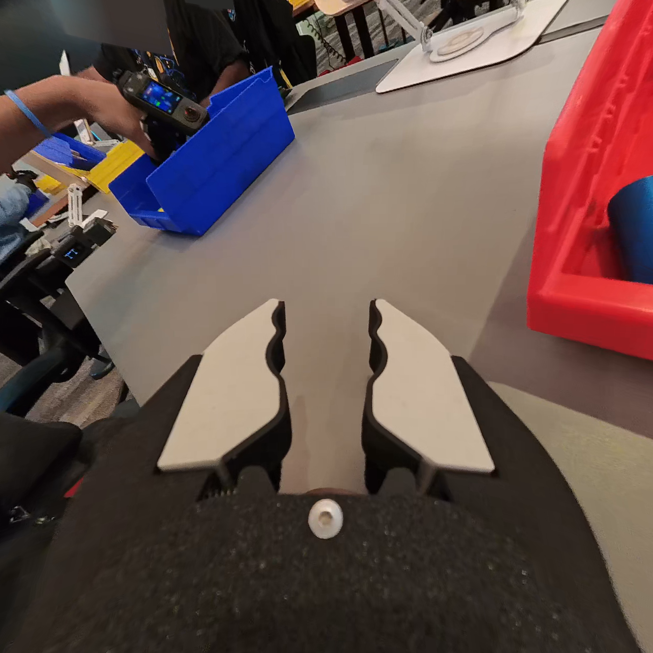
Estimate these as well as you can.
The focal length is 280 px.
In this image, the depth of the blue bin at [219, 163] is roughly 42.9cm.
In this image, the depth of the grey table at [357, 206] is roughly 30.3cm.
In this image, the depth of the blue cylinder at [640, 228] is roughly 13.3cm.
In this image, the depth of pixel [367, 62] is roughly 58.8cm.
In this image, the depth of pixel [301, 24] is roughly 326.2cm.
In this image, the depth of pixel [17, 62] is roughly 245.3cm.
